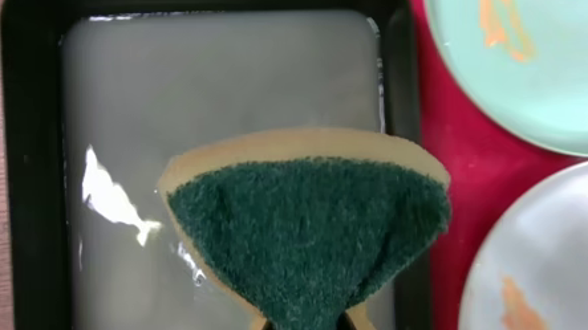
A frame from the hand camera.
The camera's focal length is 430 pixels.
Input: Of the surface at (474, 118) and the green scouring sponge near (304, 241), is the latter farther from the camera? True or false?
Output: False.
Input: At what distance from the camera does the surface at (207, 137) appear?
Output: 23.4cm.
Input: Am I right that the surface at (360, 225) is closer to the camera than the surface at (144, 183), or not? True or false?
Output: True.
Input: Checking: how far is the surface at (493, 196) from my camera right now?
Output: 23.7cm.
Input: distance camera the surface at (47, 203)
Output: 21.4cm.
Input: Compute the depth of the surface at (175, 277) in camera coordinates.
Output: 23.0cm.
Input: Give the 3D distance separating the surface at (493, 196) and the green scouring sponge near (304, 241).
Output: 19.7cm.
